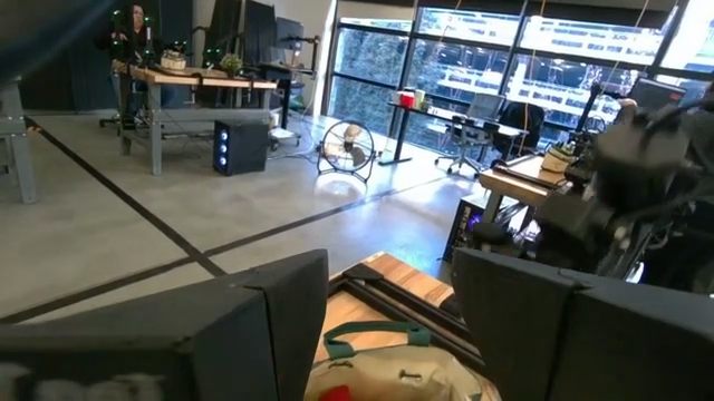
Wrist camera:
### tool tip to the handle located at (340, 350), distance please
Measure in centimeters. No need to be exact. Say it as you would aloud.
twenty-nine centimetres

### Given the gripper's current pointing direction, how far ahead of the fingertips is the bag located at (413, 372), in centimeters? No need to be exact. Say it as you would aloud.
nineteen centimetres

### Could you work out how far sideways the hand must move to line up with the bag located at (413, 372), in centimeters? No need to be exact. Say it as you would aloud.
right five centimetres

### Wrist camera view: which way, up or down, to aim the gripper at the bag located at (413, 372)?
down

